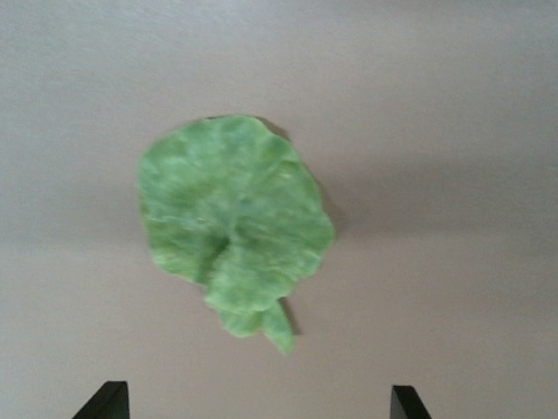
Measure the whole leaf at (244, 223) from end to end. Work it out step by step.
Actual size ≈ 11.0 cm
Edges: (158, 141), (303, 278)
Apparent size = √((303 - 158)² + (278 - 141)²) = 199 px
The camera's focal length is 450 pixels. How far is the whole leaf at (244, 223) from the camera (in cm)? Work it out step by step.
Distance = focal length · actual size / apparent size = 450 · 11.0 / 199 = 24.9 cm
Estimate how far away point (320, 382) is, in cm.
31.1
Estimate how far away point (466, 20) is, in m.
0.189
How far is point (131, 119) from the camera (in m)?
0.227
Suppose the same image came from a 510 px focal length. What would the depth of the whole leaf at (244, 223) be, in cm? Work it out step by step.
Distance = focal length · actual size / apparent size = 510 · 11.0 / 199 = 28.2 cm
